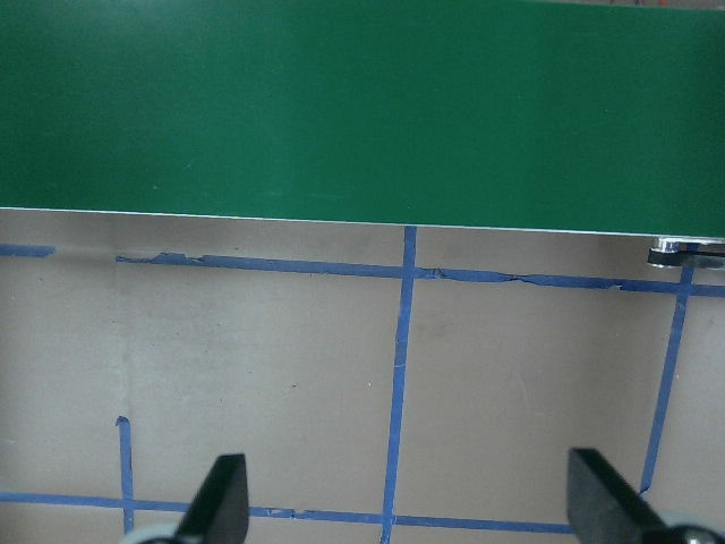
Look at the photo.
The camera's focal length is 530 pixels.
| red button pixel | red button not visible |
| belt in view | yes |
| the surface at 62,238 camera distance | 44 cm |
